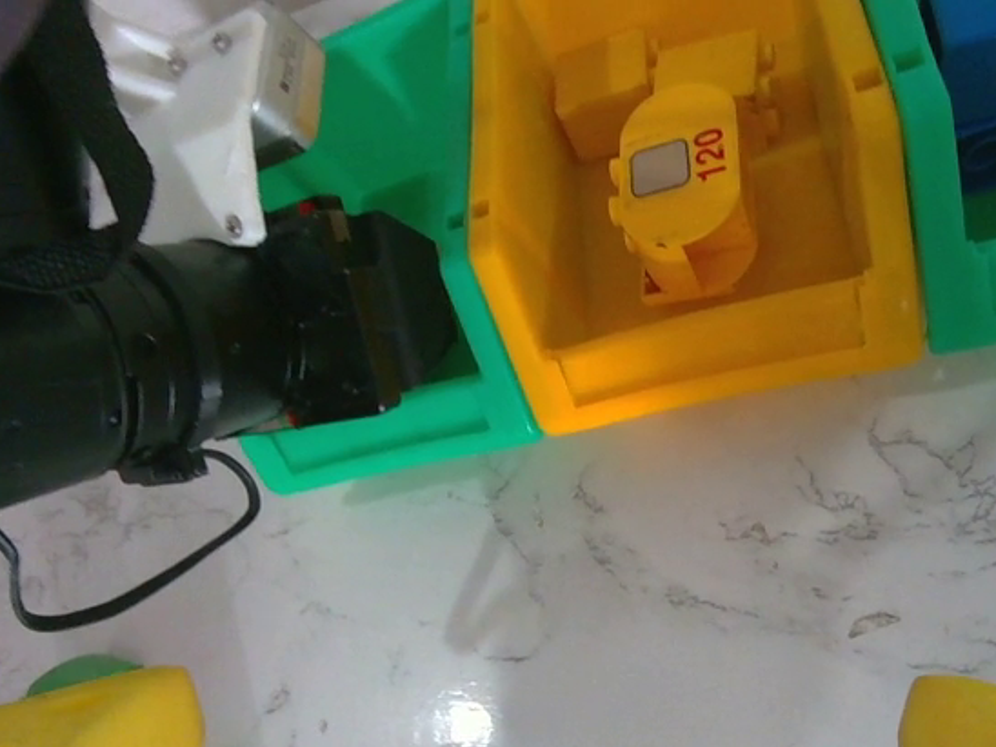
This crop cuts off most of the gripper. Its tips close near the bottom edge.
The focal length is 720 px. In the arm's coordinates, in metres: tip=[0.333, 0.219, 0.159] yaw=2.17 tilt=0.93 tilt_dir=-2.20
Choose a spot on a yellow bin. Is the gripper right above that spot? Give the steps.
Yellow bin: at (693, 366)
Going straight down, the gripper lands at: (754, 739)
Error right in the image ~ 0.001 m
Error up in the image ~ 0.106 m
Image right, in the arm's axes = (cos(yaw), sin(yaw)) = (cos(2.17), sin(2.17)) = (-0.564, 0.826)
Image up, in the arm's axes = (-sin(yaw), cos(yaw)) = (-0.826, -0.564)
Move = error right * image right + error up * image up = 0.001 * (-0.564, 0.826) + 0.106 * (-0.826, -0.564) = (-0.088, -0.059) m
New position = tip + move = (0.333, 0.219) + (-0.088, -0.059) = (0.245, 0.160) m
Length of the move = sqrt((-0.088)**2 + (-0.059)**2) = 0.106 m
Lined up (within 0.02 m)? 0.106 >= 0.02, so no
